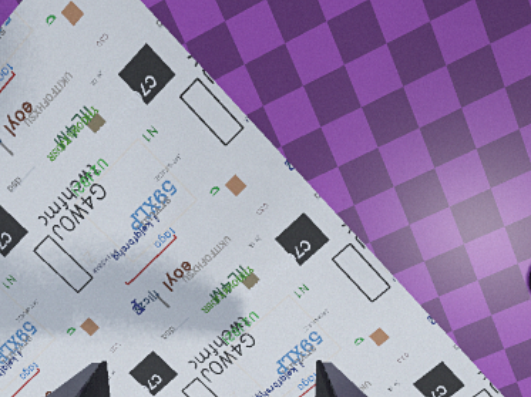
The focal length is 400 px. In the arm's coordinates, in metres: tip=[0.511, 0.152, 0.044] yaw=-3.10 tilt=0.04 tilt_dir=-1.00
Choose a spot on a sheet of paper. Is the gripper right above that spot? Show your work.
Sheet of paper: at (187, 305)
Going straight down, the gripper lands at: (220, 329)
Offset right in the image ≈ -0.015 m
Offset up in the image ≈ 0.011 m
Image right, in the arm's axes = (cos(yaw), sin(yaw)) = (cos(-3.10), sin(-3.10)) = (-0.999, -0.042)
Image up, in the arm's axes = (-sin(yaw), cos(yaw)) = (0.042, -0.999)
Move = offset right × image right + offset up × image up = -0.015 × (-0.999, -0.042) + 0.011 × (0.042, -0.999) = (0.015, -0.010) m
Goal = tip + move = (0.511, 0.152) + (0.015, -0.010) = (0.526, 0.142) m
Distance to move = √(0.015² + (-0.010)²) = 0.018 m
Lined up (within 0.02 m)? 0.018 < 0.02, so yes
